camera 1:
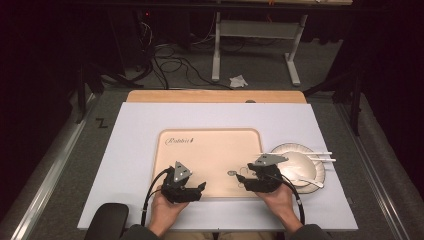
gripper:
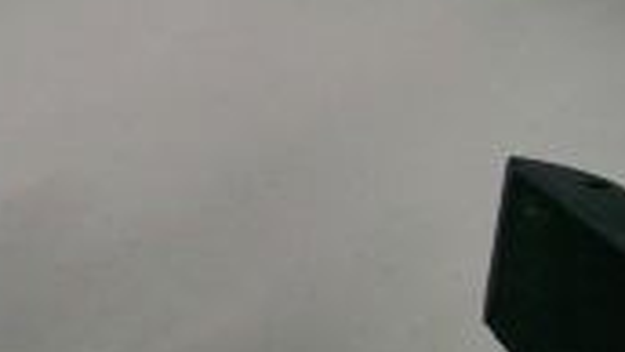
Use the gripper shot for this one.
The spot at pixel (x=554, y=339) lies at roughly 9.2 centimeters from the camera.
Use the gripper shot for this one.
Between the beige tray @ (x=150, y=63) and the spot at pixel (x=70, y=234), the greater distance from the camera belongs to the beige tray @ (x=150, y=63).
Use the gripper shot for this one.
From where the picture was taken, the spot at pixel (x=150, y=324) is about 13.0 centimeters away.
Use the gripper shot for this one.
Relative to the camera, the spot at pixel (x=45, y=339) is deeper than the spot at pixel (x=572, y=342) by 3.6 centimeters.
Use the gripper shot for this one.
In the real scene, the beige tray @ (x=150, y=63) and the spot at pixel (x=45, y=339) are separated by 6.2 centimeters, point to point.
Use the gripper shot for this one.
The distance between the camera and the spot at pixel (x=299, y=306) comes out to 13.8 centimeters.
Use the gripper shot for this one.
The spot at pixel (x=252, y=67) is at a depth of 16.3 centimeters.
